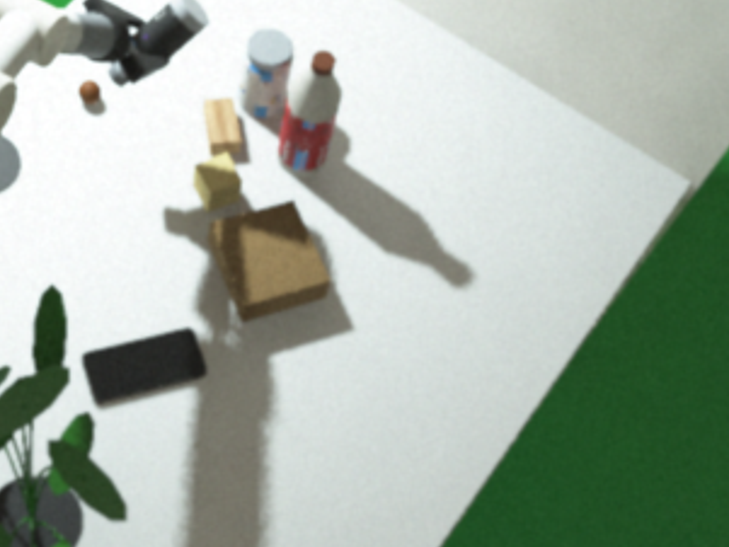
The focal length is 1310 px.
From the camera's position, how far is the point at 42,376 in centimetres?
112.5

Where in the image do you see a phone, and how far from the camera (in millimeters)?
[144,364], 1578 millimeters

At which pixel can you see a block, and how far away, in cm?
(216, 182), 167.8 cm

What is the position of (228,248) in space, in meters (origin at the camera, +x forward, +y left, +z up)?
(1.635, 0.170, 0.032)

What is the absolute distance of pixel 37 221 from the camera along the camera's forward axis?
1658 millimetres

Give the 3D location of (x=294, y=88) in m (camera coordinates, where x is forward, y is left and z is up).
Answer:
(1.644, 0.089, 0.228)

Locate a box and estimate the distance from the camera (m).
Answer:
(267,260), 1.637 m

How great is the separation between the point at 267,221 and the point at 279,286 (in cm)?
9.5

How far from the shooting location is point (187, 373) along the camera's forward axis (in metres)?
1.582

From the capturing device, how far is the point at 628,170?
186.1 centimetres

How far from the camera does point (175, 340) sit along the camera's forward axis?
1601 millimetres

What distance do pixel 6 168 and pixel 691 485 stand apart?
144.7 centimetres

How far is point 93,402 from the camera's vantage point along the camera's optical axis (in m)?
1.549

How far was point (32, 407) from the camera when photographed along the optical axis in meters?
1.128

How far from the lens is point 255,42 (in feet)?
5.625

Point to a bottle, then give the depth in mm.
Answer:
(311, 117), 1649 mm
